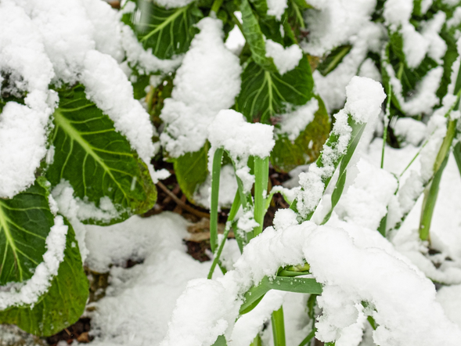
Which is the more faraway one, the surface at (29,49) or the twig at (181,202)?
Looks like the twig at (181,202).
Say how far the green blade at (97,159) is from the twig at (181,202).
Estimated: 0.331 m.
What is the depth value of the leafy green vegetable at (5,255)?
It's about 0.780 m away.
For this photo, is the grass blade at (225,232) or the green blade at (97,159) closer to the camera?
Looks like the grass blade.
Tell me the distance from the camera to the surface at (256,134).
Looks like 0.631 m.
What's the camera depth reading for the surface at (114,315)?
About 0.917 m.
